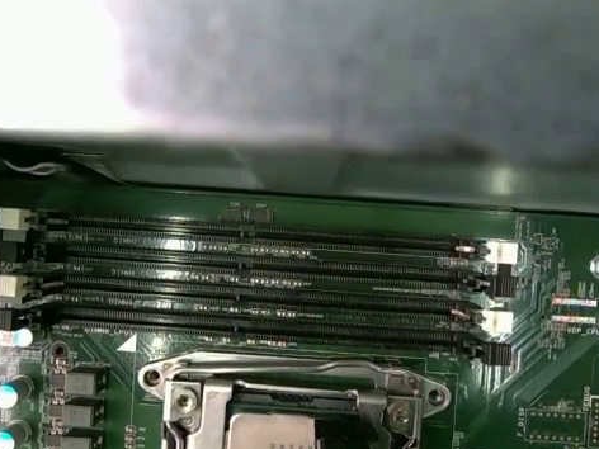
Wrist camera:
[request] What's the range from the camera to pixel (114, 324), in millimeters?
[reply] 167
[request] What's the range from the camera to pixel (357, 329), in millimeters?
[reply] 163
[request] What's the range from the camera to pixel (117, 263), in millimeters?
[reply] 166
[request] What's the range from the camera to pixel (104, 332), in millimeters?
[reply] 167
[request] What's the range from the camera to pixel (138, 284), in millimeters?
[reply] 166
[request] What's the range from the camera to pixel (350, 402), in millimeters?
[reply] 161
